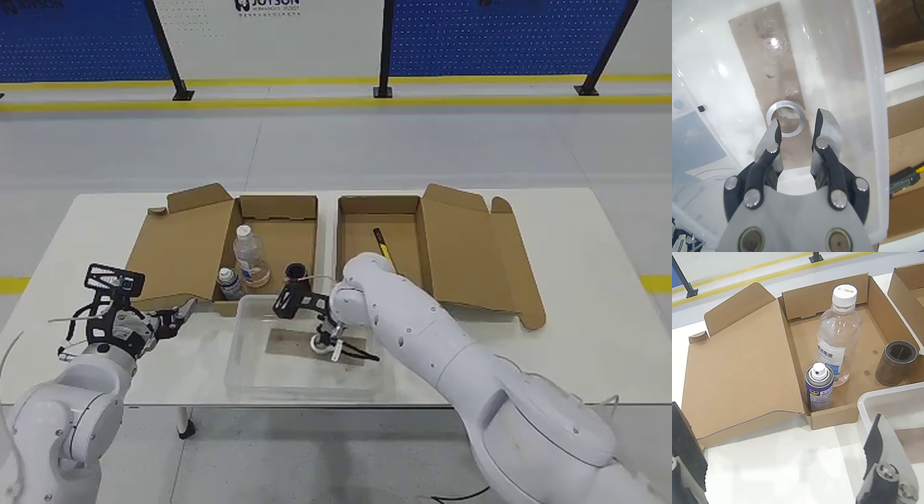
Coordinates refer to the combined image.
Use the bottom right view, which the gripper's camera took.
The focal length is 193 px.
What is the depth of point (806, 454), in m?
0.34
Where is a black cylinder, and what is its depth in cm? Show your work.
Pixel: (895, 363)
Edges: (881, 356), (908, 370)
Span in pixels = sqrt((908 - 881)**2 + (370 - 356)**2) = 30 px
Physical span ~ 4.9 cm
Distance from the camera = focal length * physical span / span in pixels = 193 * 4.9 / 30 = 31.5 cm
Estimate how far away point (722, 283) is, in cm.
222.1
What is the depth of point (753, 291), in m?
0.44
